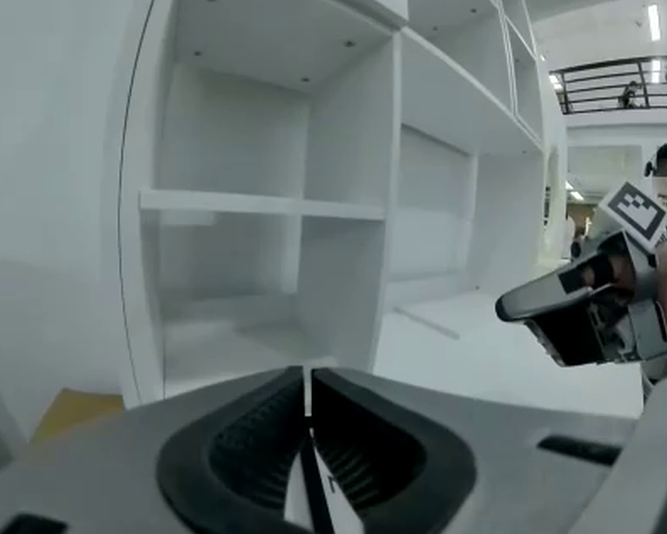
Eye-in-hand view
Operator: Tell me the distance from the viewpoint to the spot at pixel [275, 346].
[1] 42.7 centimeters
[2] 22.3 centimeters
Robot: 1
Operator: I want the one farther from the camera, the spot at pixel [199, 34] or the spot at pixel [536, 184].
[1] the spot at pixel [199, 34]
[2] the spot at pixel [536, 184]
Robot: 2
Operator: Please determine whether the spot at pixel [197, 88] is closer to the camera than the spot at pixel [240, 327].
[1] No
[2] Yes
Robot: 2
